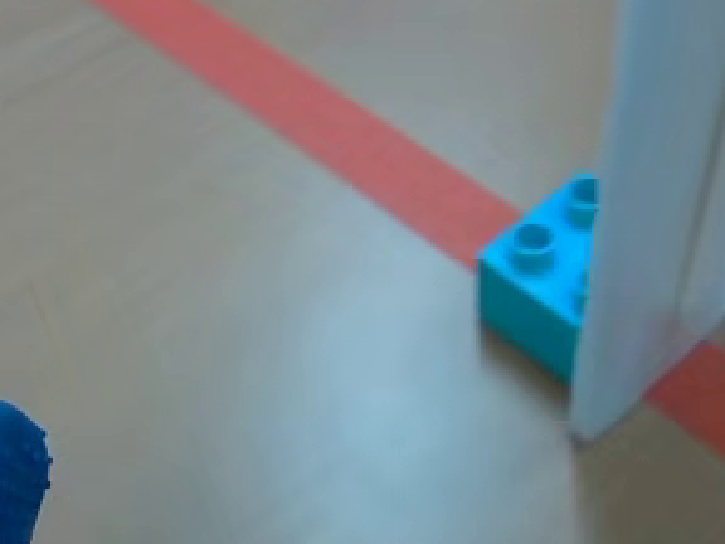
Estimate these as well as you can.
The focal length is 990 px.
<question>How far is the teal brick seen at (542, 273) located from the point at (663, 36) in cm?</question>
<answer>Straight line: 8.1 cm.</answer>
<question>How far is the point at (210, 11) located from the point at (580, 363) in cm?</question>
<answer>Straight line: 15.7 cm.</answer>
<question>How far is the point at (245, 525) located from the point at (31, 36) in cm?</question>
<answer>Straight line: 15.7 cm.</answer>
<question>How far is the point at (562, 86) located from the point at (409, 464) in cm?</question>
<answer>Straight line: 10.8 cm.</answer>
